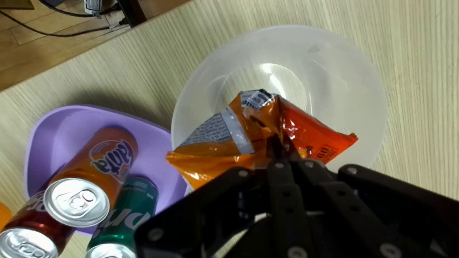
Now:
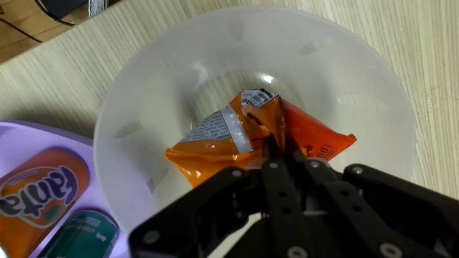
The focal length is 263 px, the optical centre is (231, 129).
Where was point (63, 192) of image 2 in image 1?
[128, 159]
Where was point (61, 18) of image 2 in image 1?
[56, 6]
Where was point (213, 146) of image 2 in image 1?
moved
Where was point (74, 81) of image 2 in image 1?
[130, 72]
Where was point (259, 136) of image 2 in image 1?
moved
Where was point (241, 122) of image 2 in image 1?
moved
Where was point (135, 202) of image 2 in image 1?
hidden
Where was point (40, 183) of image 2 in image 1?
[114, 152]
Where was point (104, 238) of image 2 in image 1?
[152, 197]
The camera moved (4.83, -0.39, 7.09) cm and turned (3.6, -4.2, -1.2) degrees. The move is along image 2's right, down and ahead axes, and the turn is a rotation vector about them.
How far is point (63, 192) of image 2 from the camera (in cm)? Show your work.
Same point in image 1: (128, 159)
Lens distortion: small
Corrected for the turn = (128, 159) rotated by (-3.6, 4.2, 1.2) degrees = (148, 173)
Disparity in x = 148 - 63 = 85 px
Pixels from centre = 148 - 231 = -83 px
Depth = (focal length * move right - pixels from centre * move ahead) / disparity = (263 * 4.83 - (-83) * 7.09) / 85 = (1270.29 - (-588.47)) / 85 = 1858.76 / 85 = 21.9 cm
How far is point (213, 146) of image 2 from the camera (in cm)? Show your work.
Same point in image 1: it moved, so can't triangulate
Depth by eye ~ 16.3 cm
